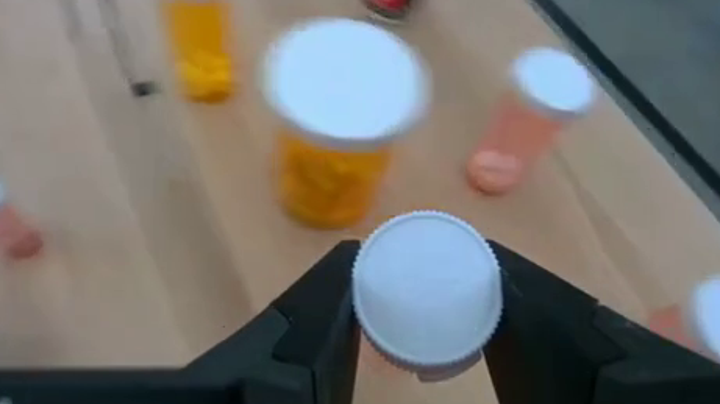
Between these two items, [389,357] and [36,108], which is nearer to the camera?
[389,357]

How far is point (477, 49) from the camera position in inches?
9.72

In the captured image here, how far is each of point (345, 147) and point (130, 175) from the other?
0.261 meters

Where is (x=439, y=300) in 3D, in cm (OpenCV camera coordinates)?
(1.4, 1.7, 8.8)

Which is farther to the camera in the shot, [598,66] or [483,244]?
[598,66]

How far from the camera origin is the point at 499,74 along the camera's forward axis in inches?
9.49

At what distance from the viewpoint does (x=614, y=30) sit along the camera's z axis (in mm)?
1648

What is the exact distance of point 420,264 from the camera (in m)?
0.091

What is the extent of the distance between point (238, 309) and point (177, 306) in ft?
0.119

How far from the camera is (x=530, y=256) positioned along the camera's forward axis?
0.199 m

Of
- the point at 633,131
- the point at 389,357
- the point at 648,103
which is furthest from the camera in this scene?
the point at 648,103

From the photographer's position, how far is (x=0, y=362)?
11.26 inches

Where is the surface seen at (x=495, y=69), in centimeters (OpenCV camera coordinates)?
(6.5, -6.4, 24.2)

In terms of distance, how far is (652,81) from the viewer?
1.553m

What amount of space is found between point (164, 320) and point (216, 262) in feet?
0.149

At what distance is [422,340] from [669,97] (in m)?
1.762

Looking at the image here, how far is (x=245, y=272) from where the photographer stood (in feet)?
0.592

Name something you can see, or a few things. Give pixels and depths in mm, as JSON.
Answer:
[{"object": "large orange bottle", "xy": [338, 117], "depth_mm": 136}, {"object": "small white-capped medicine bottle", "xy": [425, 292], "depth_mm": 89}]
